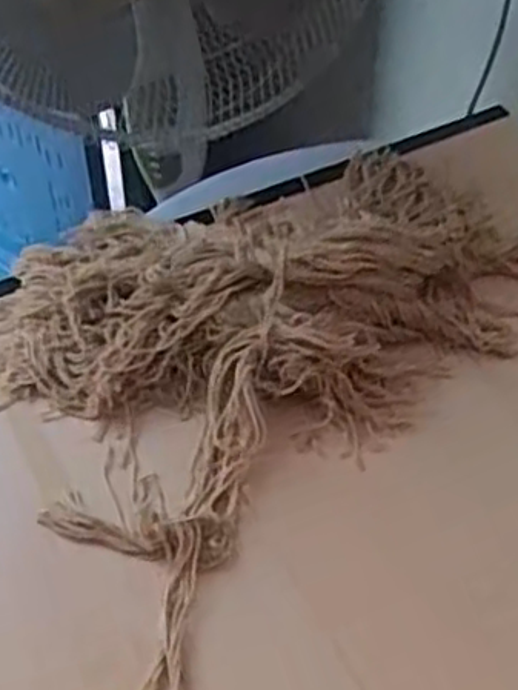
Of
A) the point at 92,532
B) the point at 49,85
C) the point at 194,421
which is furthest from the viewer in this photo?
the point at 49,85

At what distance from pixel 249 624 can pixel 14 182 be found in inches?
40.75

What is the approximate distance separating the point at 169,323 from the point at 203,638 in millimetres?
209

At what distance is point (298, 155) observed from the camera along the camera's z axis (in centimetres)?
79.4

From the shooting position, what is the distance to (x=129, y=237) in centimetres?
70.0

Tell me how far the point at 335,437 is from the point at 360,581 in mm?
94

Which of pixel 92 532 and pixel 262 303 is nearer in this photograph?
pixel 92 532

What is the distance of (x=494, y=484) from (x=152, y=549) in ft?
0.71

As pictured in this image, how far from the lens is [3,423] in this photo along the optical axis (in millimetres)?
606

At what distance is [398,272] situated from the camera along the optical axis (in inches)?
24.75

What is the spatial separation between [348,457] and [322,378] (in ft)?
0.17

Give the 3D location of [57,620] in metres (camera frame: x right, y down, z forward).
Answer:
(-0.130, 0.178, 0.575)

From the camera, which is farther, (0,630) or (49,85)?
(49,85)

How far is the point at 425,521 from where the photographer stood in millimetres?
574

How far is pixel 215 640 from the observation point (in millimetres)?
577

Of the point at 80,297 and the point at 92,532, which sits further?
the point at 80,297

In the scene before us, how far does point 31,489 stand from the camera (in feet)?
1.89

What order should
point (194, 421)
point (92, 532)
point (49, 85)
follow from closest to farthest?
1. point (92, 532)
2. point (194, 421)
3. point (49, 85)

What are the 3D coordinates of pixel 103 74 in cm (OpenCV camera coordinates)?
(-13.4, -23.1, 80.6)

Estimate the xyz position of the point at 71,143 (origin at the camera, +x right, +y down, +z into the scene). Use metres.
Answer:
(-0.271, -0.288, 1.344)

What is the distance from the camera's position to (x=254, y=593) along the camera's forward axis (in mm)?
582

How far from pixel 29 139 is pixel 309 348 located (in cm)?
89.0

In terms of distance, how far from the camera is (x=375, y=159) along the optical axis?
0.78 m
